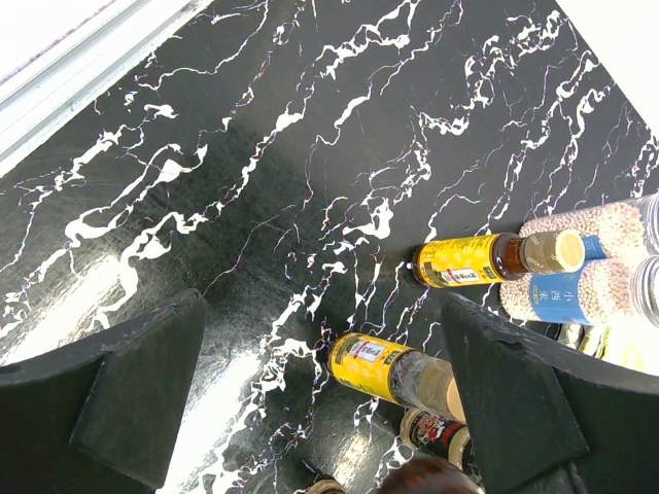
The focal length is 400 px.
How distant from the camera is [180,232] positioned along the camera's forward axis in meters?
0.308

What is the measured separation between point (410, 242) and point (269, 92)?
0.620ft

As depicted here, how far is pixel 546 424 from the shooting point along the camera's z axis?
0.266 feet

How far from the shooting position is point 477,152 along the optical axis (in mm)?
436

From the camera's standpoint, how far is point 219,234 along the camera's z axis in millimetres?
320

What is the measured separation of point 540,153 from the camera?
1.562 feet

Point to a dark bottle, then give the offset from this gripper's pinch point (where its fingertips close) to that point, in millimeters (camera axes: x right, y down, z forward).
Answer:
[438, 432], offset (88, 128, 173)

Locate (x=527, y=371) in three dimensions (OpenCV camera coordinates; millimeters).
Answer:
(44, 27, 88)

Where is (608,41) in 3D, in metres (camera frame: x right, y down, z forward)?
(0.364, -0.275, 0.521)

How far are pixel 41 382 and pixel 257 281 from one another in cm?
26.5

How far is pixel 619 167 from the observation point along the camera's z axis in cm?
53.6

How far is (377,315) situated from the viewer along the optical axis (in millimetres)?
368

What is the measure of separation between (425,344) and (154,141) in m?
0.296

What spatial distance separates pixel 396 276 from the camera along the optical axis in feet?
1.248

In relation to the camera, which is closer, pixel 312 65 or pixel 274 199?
pixel 274 199

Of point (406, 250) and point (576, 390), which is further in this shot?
point (406, 250)

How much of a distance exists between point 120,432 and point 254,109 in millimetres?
301
